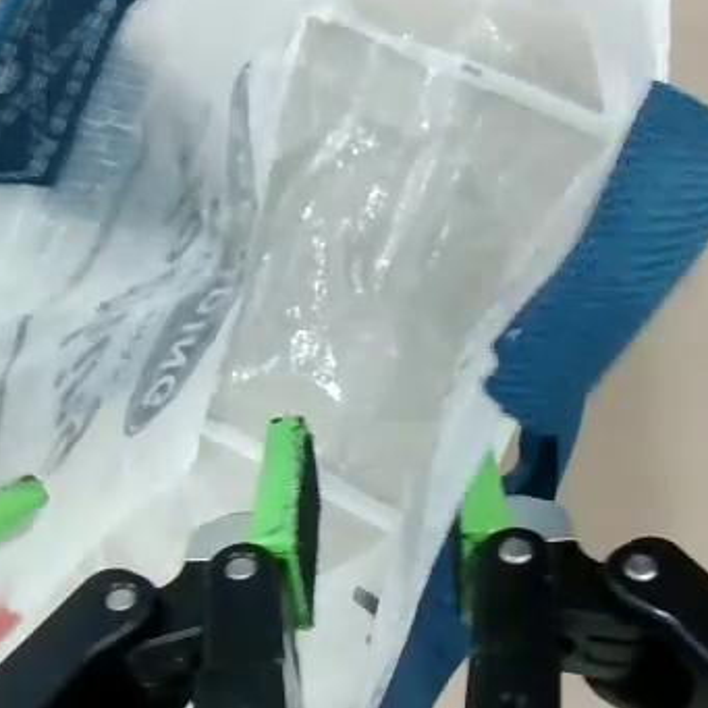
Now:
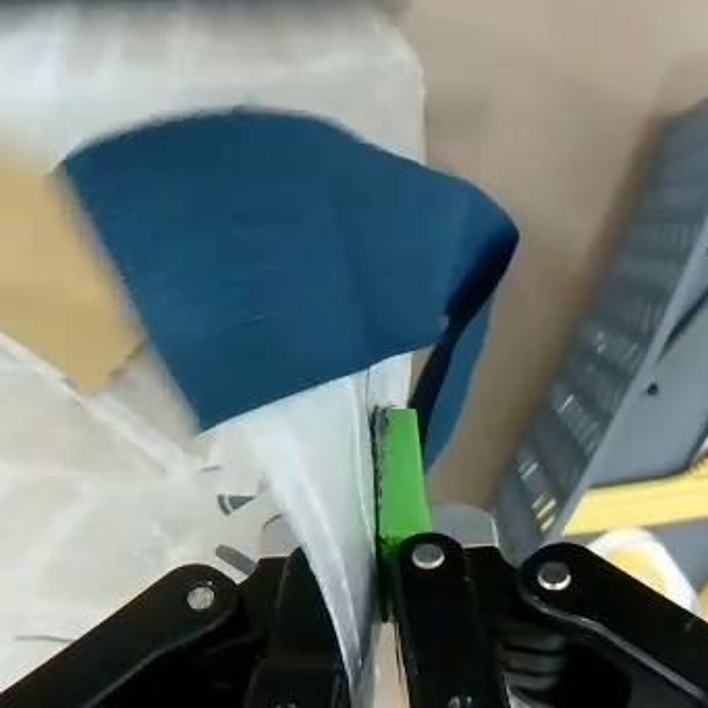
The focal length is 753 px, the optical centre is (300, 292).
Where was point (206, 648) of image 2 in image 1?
on the gripper
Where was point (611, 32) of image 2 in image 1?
out of view
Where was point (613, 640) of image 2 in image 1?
on the gripper
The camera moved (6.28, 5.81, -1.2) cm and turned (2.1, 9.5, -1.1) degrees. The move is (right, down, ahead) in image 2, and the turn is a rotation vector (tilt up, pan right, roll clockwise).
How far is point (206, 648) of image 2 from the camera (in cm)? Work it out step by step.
In image 1: it moves with the camera, so can't triangulate
Depth by eye ≈ 9.3 cm
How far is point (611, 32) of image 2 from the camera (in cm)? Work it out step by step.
In image 1: out of view, so can't triangulate
Depth by eye ≈ 35.0 cm
